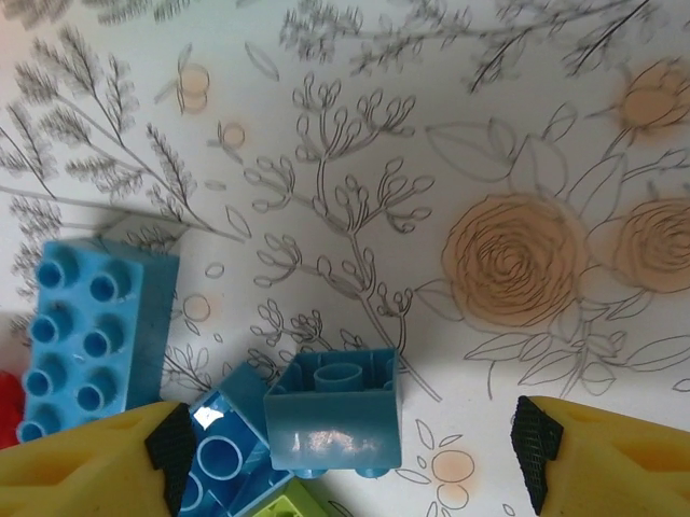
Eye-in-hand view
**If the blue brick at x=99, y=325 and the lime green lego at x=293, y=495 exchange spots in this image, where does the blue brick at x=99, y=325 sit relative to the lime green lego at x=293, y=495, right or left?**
right

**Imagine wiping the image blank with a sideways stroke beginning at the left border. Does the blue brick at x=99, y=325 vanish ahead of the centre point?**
yes

